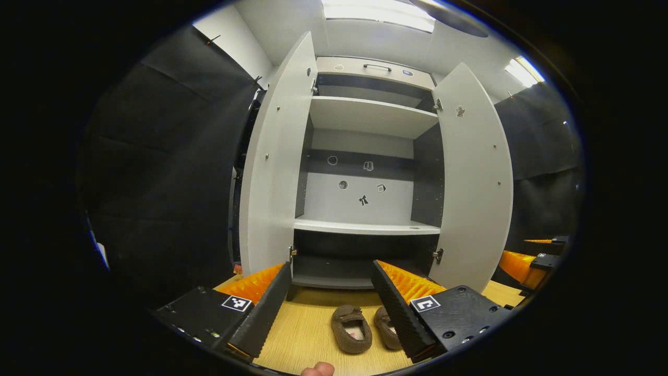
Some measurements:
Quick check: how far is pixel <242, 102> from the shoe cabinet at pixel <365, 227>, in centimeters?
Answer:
Approximately 124.4 centimeters
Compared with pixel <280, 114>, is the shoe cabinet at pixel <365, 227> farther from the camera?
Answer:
Yes
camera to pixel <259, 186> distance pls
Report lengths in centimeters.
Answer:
Approximately 23.5 centimeters
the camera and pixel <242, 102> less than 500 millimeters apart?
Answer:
No
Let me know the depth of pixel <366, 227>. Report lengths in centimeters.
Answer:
Approximately 46.7 centimeters
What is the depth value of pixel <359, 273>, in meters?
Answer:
Approximately 0.497 meters
